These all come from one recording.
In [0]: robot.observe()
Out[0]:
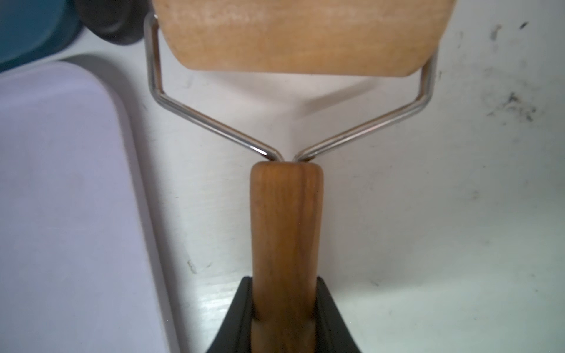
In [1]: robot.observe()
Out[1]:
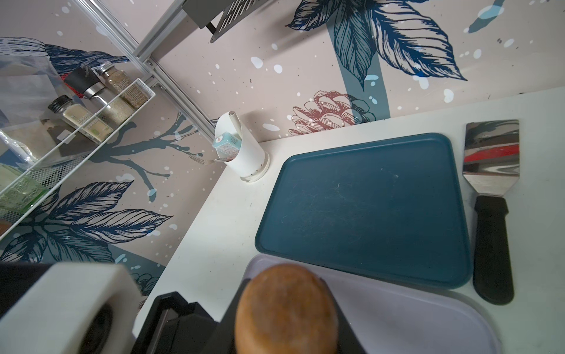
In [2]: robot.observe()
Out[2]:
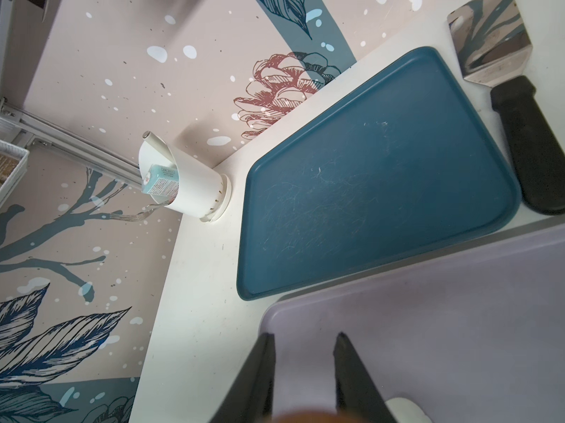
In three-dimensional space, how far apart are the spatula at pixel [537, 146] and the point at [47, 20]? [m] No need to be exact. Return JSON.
{"value_m": 0.70}
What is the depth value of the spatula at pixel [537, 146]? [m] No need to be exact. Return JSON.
{"value_m": 0.18}
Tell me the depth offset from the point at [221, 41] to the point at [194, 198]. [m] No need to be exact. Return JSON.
{"value_m": 0.07}
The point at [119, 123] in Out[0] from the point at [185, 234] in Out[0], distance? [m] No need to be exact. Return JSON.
{"value_m": 0.07}
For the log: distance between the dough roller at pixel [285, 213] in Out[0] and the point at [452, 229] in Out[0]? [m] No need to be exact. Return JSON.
{"value_m": 0.10}
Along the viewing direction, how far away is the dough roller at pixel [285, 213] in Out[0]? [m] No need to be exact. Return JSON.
{"value_m": 0.07}
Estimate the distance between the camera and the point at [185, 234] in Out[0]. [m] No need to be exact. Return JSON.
{"value_m": 0.11}
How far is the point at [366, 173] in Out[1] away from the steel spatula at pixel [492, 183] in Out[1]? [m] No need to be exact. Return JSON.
{"value_m": 0.19}
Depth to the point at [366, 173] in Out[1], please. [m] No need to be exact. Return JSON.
{"value_m": 0.42}
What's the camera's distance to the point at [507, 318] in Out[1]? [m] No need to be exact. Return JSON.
{"value_m": 0.22}
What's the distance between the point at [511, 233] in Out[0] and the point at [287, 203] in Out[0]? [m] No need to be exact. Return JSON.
{"value_m": 0.13}
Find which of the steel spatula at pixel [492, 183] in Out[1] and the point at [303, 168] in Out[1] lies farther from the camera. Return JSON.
{"value": "point at [303, 168] in Out[1]"}
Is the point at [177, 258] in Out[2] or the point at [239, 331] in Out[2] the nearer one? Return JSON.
{"value": "point at [239, 331] in Out[2]"}
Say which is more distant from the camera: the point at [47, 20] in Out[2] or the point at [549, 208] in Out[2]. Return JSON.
{"value": "point at [47, 20] in Out[2]"}
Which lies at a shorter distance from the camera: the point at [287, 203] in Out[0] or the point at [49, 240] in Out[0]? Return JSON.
{"value": "point at [287, 203] in Out[0]"}
